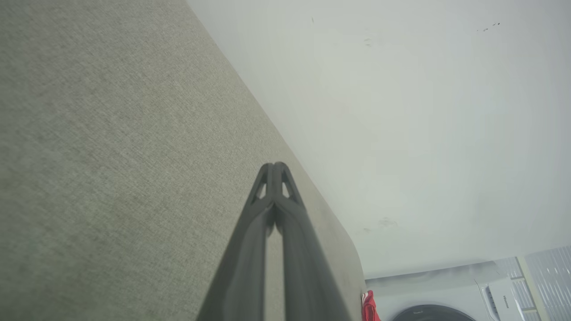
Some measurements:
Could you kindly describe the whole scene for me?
A tilted view shows a broad greyish-beige surface on the left and a smooth white area across the upper right. Two grey gripper fingers reach up from the bottom edge and meet near the middle. In the lower right corner there are a dark rounded shape, a small bit of red and a pale ridged panel.

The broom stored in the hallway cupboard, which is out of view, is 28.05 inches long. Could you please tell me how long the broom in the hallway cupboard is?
The broom is 28.05 inches long.

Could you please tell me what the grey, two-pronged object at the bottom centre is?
It appears to be the gripper, with its two fingers meeting at the tip.

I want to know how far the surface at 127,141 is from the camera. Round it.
That's 7in.

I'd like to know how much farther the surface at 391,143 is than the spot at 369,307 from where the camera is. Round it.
by 6in

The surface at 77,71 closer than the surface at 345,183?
Yes

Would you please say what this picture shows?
It shows a grey gripper pointing over a plain greyish-beige surface, with a large white area beyond it.

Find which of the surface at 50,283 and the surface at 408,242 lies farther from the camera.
I think the surface at 408,242.

